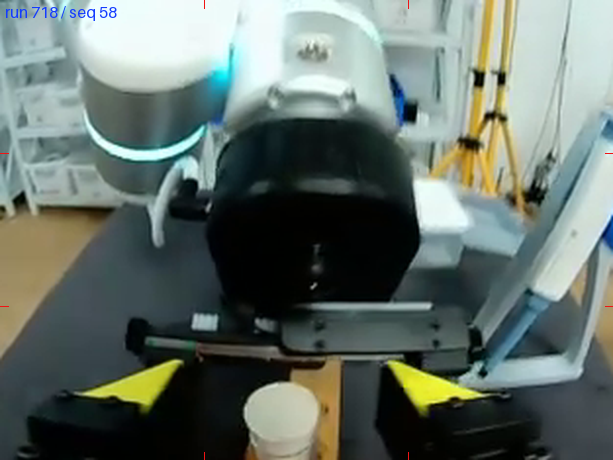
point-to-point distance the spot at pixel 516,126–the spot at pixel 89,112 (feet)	8
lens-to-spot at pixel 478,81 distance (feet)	5
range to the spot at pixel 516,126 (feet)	7
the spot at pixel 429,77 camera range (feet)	7
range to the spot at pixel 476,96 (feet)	5
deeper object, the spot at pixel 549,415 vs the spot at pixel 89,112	spot at pixel 549,415
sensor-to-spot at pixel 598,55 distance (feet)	6
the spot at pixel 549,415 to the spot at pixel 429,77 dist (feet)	7
